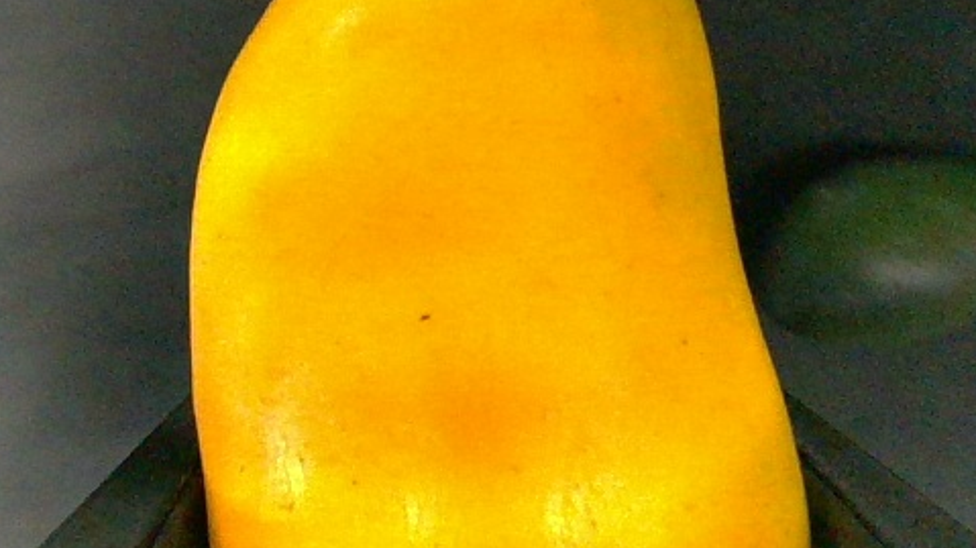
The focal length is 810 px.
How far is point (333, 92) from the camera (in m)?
0.069
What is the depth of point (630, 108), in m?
0.068
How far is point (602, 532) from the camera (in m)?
0.064
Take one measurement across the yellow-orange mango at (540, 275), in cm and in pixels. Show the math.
Actual size ≈ 5.1 cm
Edges: (190, 318), (738, 252)
Size in pixels = √((738 − 190)² + (318 − 252)²) = 552 px
